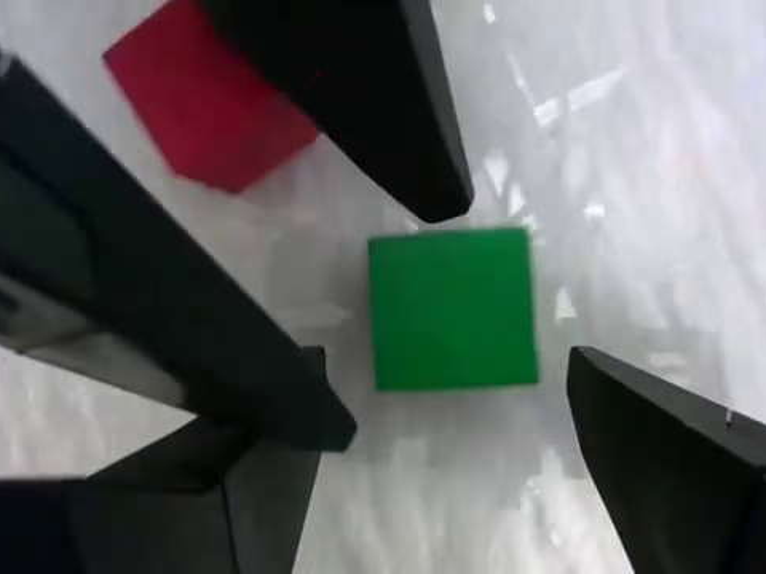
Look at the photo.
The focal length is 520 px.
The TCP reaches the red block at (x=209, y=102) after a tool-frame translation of 0.05 metres to the left, 0.05 metres up and 0.02 metres forward.
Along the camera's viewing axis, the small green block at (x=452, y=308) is 0.11 metres out.
